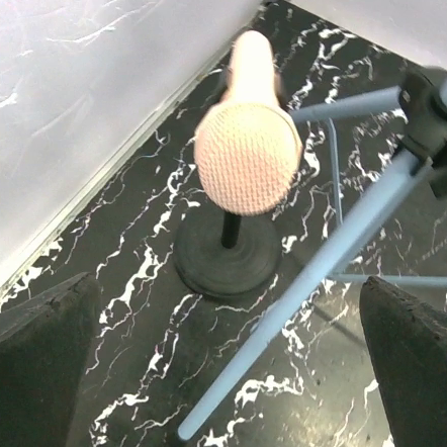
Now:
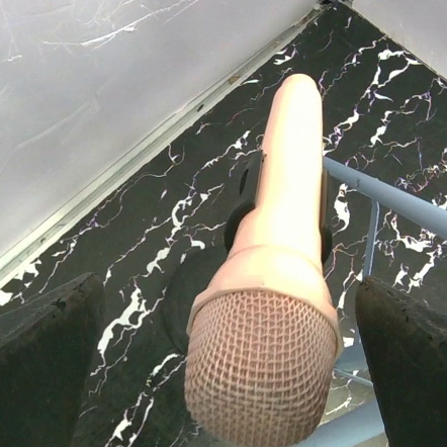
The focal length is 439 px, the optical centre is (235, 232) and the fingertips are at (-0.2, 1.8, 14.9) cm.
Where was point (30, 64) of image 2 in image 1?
[39, 58]
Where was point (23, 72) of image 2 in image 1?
[34, 65]
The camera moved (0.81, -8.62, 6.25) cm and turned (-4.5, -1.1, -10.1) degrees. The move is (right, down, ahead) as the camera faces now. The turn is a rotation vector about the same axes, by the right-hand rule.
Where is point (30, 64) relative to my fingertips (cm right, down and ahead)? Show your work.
Same point in image 1: (39, 58)
Lens distortion: small
Corrected for the turn = (39, 58) rotated by (4.5, 1.1, 10.1) degrees = (79, -14)
Shift in y = -14 - 64 = -78 px
Pixels from centre = -14 - 232 = -246 px
Depth = (focal length × move down - pixels from centre × move ahead) / shift = (439 × (-8.62) - (-246) × 6.25) / (-78) = (-3784.18 - (-1537.5)) / (-78) = -2246.68 / (-78) = 28.8 cm
Right of the camera ≈ -13.6 cm
Down from the camera ≈ -11.2 cm
Offset = (right, down, depth) - fingertips = (-13.6, -11.2, 28.8) - (-0.2, 1.8, 14.9) = (-13.4, -13.0, 13.9) cm
Between the fingers? no
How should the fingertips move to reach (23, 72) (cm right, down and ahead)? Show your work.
Same point in image 1: (34, 65)
Lens distortion: small
Corrected for the turn = (34, 65) rotated by (4.5, 1.1, 10.1) degrees = (73, -7)
Shift in y = -7 - 72 = -79 px
Pixels from centre = -7 - 232 = -239 px
Depth = (focal length × move down - pixels from centre × move ahead) / shift = (439 × (-8.62) - (-239) × 6.25) / (-79) = (-3784.18 - (-1493.75)) / (-79) = -2290.43 / (-79) = 29.0 cm
Right of the camera ≈ -14.2 cm
Down from the camera ≈ -10.7 cm
Offset = (right, down, depth) - fingertips = (-14.2, -10.7, 29.0) - (-0.2, 1.8, 14.9) = (-14.0, -12.5, 14.1) cm
Between the fingers? no
